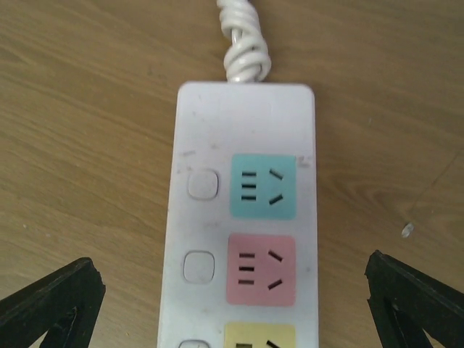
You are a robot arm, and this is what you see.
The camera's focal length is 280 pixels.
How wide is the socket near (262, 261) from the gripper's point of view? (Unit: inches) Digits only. 1.3
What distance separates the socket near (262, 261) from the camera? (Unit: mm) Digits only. 141
